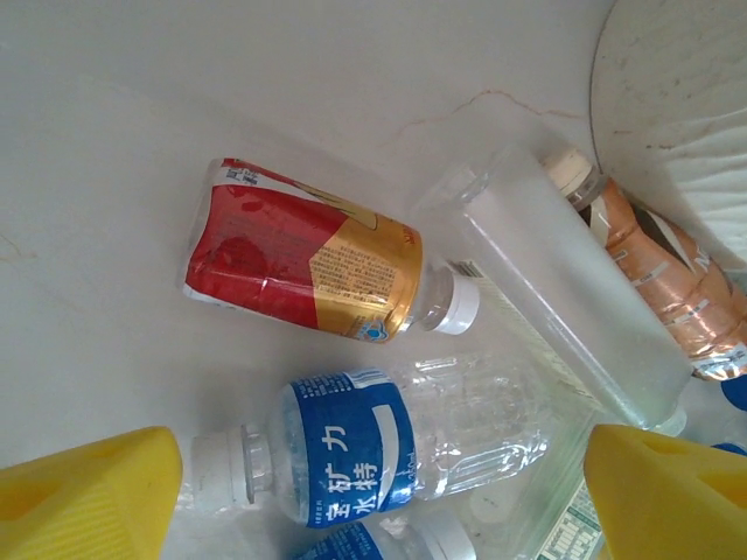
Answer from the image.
Looking at this frame, how far are the fingertips from the frosted bottle at pixel 572,293? A rough figure will do.
Answer: Roughly 16 cm.
Are the gripper and the blue-label bottle at pixel 351,448 aligned to within 5 cm?
Answer: no
Robot, how far forward along the tool axis is the blue-label bottle at pixel 351,448 from your fingertips? A rough figure will do.
Answer: About 7 cm.
Does the brownish bottle at pixel 665,281 lie left or right of the jaws?
Answer: For the brownish bottle at pixel 665,281, it's right.
Along the gripper's forward direction, how far do the fingertips have left to the brownish bottle at pixel 665,281? A rough figure will do.
Answer: Something like 16 cm.
